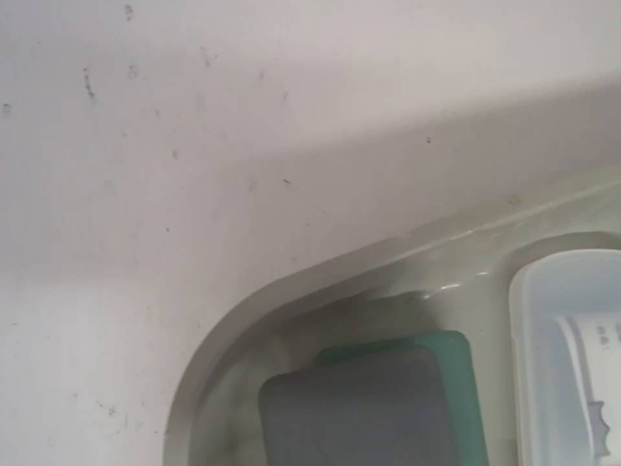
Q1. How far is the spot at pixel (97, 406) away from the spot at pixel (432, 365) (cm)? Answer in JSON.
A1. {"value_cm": 15.7}

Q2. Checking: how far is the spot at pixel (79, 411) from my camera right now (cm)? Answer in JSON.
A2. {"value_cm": 20.3}

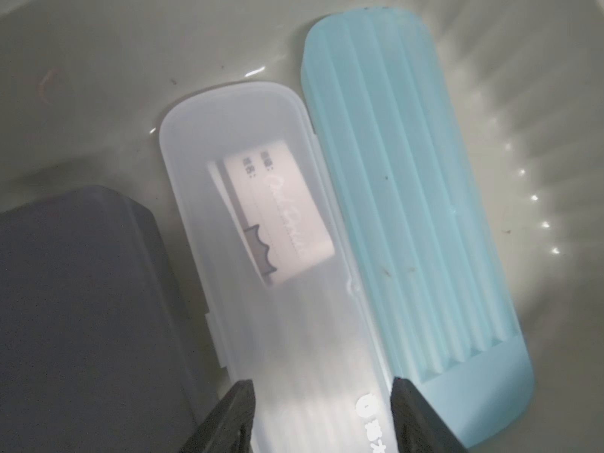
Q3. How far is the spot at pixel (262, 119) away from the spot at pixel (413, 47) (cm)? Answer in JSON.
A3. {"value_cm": 9.8}

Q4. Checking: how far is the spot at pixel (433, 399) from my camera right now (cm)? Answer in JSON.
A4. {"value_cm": 14.5}

